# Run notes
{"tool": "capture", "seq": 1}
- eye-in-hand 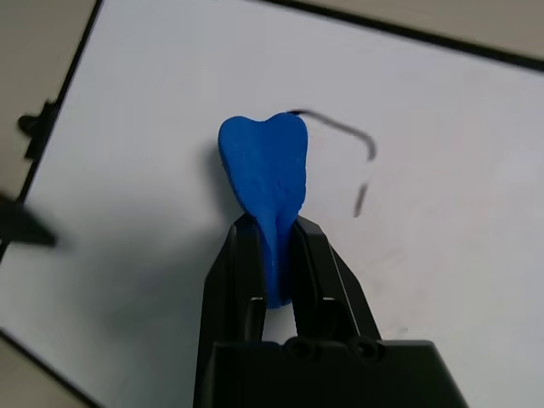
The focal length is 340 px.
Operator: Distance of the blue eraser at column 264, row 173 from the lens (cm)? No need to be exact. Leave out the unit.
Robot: 12
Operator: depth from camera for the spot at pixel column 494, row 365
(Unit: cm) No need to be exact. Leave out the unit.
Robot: 14
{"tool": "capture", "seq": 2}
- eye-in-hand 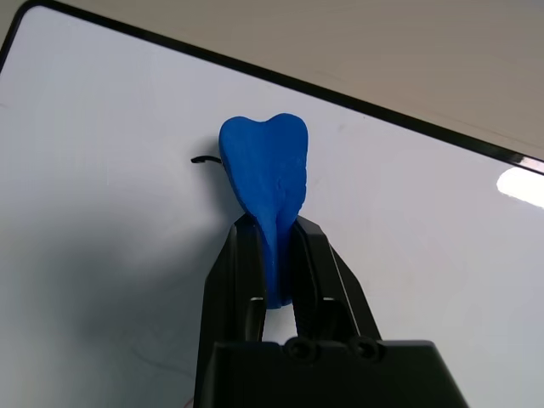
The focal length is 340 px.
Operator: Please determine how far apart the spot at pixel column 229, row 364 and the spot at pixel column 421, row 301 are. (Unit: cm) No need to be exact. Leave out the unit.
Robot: 13
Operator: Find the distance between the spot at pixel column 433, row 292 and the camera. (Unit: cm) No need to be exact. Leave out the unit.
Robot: 16
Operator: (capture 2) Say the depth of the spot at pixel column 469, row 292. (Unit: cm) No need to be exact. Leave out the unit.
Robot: 16
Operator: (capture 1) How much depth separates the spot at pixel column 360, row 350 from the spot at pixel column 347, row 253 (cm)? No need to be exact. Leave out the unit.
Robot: 9
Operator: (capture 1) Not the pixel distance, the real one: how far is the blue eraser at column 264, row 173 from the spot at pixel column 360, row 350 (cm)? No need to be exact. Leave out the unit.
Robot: 7
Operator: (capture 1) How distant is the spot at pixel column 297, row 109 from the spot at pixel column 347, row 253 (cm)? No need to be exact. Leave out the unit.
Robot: 8
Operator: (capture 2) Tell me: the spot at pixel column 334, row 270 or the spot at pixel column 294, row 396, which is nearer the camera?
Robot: spot at pixel column 294, row 396
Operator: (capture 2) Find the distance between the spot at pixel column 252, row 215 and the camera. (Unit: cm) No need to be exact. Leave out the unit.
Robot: 12
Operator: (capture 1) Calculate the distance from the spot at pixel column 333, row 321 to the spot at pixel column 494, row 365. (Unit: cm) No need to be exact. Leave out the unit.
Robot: 10
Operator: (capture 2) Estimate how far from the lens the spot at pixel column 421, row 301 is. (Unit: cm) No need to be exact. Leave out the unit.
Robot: 16
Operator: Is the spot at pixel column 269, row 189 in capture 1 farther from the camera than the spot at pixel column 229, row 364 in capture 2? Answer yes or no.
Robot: Yes.
